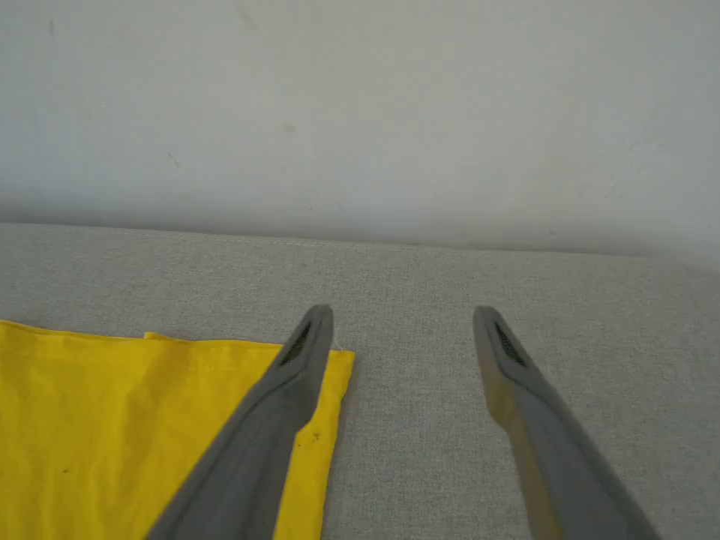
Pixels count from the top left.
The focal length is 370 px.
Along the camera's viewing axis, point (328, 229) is 44.1 centimetres out.
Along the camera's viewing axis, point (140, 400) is 24.6 centimetres out.
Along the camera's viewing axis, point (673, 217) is 33.7 centimetres out.
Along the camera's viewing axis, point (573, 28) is 20.5 centimetres out.
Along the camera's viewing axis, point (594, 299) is 27.7 centimetres out.
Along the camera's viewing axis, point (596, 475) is 5.8 centimetres out.
